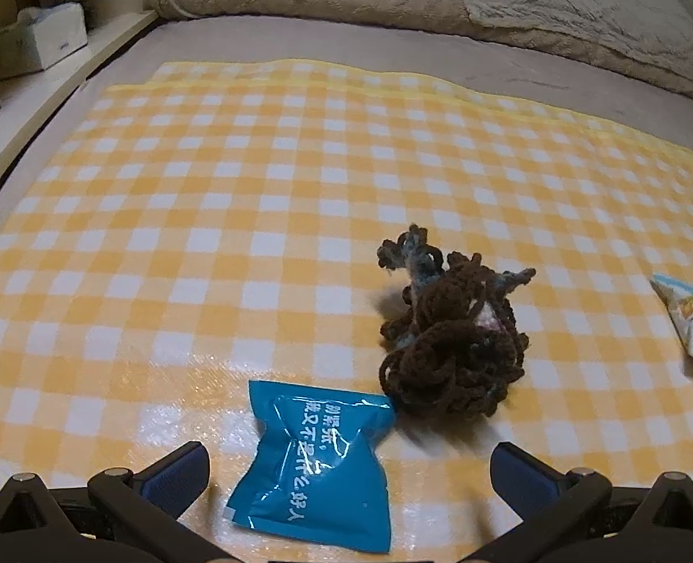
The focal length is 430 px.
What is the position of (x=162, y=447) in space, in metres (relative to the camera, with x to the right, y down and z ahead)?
(-0.080, 0.069, 0.161)

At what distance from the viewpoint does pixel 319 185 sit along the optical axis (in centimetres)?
29.8

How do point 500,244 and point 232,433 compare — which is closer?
point 232,433

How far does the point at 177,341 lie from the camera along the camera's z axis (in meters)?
0.20

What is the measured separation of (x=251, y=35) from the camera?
0.53 metres

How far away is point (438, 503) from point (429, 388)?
5.1cm

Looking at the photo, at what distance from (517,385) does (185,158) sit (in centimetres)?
28.1

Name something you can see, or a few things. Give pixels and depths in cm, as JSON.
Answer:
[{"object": "blue packet", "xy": [314, 478], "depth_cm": 14.6}]

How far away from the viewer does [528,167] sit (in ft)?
1.18

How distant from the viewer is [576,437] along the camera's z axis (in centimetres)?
18.9

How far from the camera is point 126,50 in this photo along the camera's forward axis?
1.630 ft

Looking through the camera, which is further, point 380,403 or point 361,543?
point 380,403

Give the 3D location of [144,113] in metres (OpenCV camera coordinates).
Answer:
(-0.189, -0.165, 0.350)

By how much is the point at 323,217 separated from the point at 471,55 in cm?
46.8

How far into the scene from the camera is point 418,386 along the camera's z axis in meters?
0.16

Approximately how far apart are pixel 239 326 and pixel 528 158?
310 millimetres

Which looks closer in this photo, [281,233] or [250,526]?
[250,526]

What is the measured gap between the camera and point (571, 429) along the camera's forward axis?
0.19 meters
